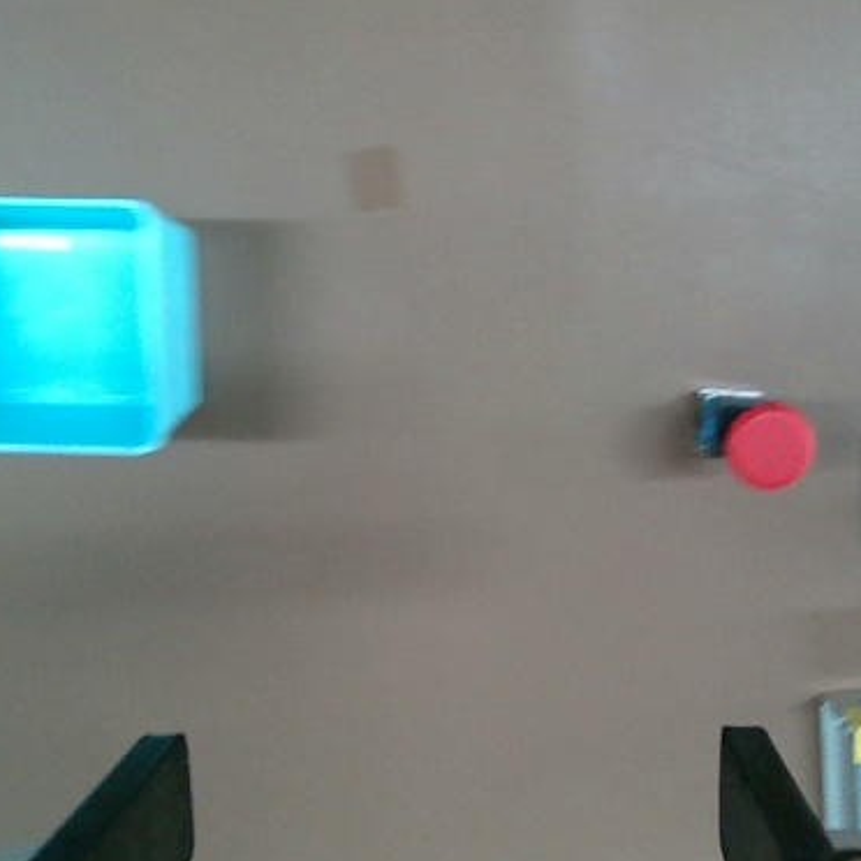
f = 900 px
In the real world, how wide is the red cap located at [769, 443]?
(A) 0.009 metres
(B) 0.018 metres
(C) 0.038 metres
C
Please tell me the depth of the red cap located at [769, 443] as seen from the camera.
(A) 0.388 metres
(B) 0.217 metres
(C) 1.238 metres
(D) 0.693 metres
A
